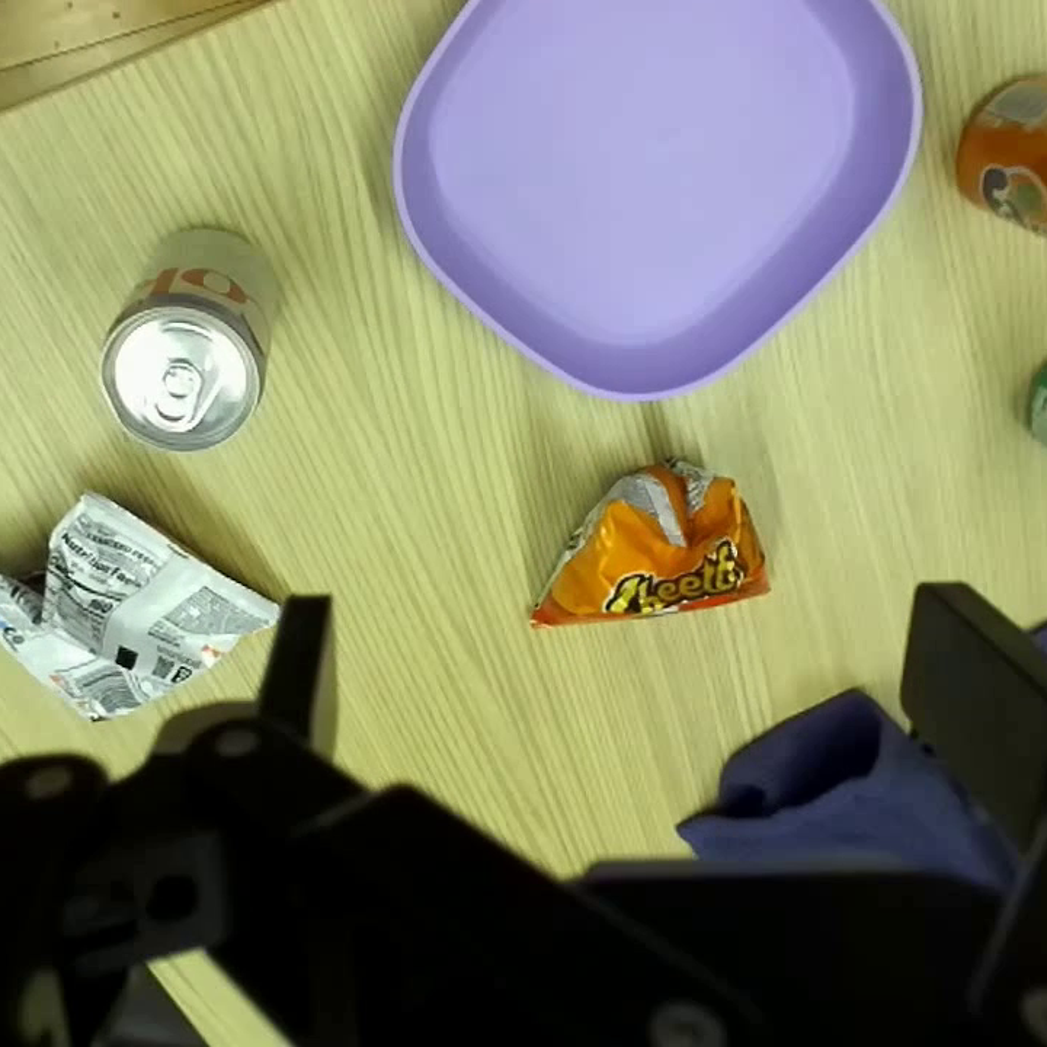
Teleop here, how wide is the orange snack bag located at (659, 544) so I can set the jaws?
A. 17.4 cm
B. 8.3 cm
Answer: B
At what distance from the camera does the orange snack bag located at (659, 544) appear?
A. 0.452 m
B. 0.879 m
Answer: A
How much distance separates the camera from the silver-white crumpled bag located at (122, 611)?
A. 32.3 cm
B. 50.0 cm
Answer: B
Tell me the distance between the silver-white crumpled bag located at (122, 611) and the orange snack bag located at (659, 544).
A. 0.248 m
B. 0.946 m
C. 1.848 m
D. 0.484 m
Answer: A
